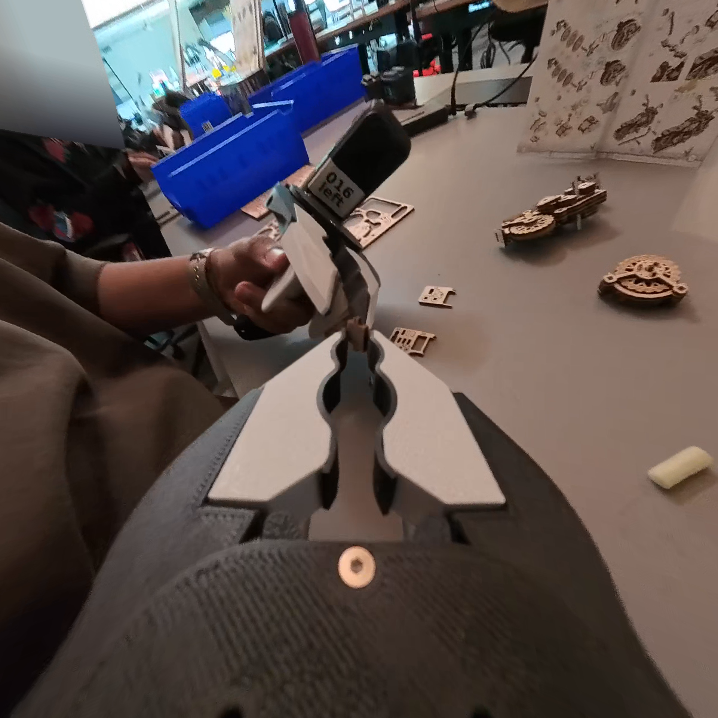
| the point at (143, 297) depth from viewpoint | 30.3 cm. |
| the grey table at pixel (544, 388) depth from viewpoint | 19.8 cm. |
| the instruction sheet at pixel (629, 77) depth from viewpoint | 28.2 cm. |
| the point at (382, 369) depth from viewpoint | 10.4 cm. |
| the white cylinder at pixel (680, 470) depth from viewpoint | 14.4 cm. |
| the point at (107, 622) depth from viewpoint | 4.7 cm. |
